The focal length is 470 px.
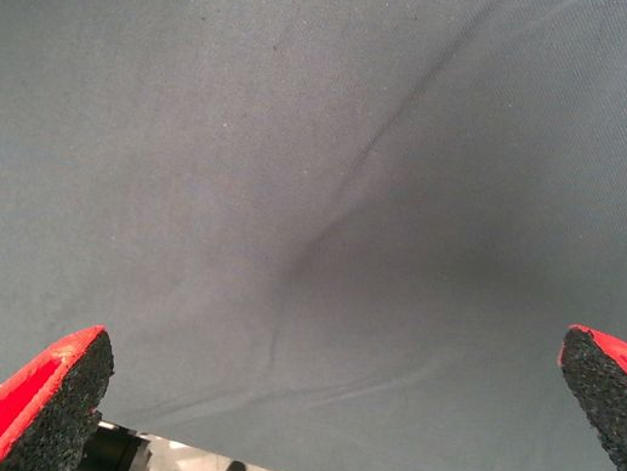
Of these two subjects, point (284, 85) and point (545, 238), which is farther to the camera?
point (545, 238)

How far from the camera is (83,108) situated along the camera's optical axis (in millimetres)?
196

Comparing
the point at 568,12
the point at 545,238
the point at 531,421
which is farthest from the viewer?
the point at 531,421

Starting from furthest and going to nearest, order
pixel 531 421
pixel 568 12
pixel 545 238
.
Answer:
pixel 531 421 > pixel 545 238 > pixel 568 12

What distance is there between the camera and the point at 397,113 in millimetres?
195

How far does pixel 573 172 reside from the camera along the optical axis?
0.20 m

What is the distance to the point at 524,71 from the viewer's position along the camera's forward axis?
18.8 cm

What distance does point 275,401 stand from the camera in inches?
10.30

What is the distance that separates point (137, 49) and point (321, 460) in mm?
243

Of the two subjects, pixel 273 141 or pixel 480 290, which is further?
pixel 480 290

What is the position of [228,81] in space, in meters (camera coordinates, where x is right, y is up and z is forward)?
(-0.035, 0.063, 0.191)

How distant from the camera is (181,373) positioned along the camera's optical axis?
0.836ft

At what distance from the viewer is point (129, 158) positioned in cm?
20.5

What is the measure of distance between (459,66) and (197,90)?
0.11m

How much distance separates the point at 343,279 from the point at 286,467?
0.443 ft

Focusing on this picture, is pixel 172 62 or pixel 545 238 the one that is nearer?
pixel 172 62

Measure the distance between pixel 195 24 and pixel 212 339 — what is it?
152 mm

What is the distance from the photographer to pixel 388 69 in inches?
7.41

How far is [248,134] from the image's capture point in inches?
7.87

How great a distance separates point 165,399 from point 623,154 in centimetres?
25.8

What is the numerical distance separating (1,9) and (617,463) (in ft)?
0.79

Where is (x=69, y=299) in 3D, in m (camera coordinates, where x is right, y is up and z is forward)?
(-0.126, -0.033, 0.235)

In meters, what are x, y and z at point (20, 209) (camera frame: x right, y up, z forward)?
(-0.140, 0.012, 0.215)
